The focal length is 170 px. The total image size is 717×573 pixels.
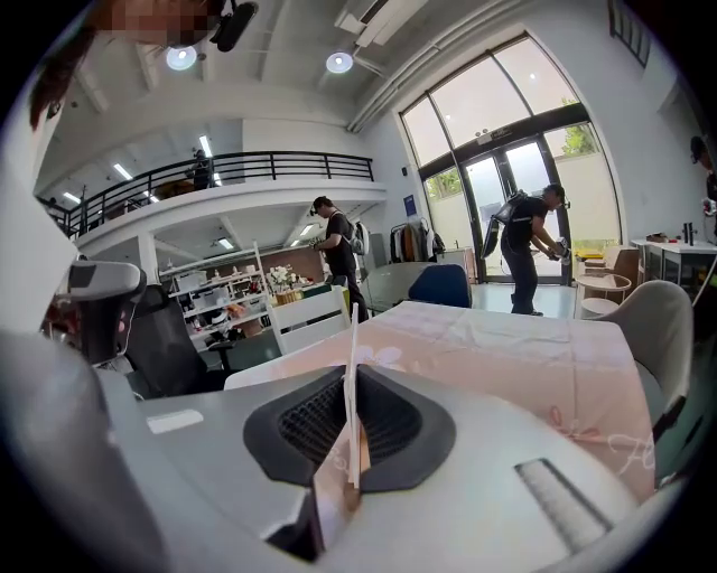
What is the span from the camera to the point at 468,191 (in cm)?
272.4

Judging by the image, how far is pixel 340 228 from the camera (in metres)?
1.847

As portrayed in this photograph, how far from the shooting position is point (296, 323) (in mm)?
737

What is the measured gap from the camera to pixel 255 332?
3276 mm

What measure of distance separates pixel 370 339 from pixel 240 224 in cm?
499.6

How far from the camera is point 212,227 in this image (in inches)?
133.94

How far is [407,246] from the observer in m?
3.467

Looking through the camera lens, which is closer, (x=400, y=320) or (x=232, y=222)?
(x=400, y=320)

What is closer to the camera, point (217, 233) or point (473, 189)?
point (473, 189)

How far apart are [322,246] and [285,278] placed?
2.275 ft

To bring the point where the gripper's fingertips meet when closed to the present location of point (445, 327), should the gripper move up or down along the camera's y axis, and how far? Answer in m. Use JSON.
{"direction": "down", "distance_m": 0.068}

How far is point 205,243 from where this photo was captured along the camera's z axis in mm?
4170

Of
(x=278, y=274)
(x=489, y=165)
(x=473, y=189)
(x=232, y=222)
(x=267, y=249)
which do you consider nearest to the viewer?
(x=278, y=274)

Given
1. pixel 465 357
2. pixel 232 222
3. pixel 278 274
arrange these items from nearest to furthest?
pixel 465 357, pixel 278 274, pixel 232 222

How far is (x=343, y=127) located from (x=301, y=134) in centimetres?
136.6

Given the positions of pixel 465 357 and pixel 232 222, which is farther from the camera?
pixel 232 222

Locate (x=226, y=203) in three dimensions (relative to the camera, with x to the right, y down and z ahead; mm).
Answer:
(-2356, -1459, 2442)

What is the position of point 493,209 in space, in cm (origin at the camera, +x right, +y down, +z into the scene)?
(248.5, -135.8, 247.1)

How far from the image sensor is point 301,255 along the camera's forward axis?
287.23 inches

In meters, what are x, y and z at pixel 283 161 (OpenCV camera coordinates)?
(-1.630, -2.713, 3.110)

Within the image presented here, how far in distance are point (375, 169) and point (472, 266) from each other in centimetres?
352.2

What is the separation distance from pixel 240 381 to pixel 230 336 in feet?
11.388

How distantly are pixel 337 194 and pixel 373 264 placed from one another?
2029mm

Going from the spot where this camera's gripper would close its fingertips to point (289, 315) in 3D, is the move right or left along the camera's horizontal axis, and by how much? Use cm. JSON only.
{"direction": "left", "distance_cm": 30.0}

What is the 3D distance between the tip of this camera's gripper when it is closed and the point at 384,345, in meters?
0.345

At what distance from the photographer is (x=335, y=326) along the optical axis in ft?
2.717

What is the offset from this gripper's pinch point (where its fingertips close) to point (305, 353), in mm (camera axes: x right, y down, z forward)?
(-145, 148, 353)
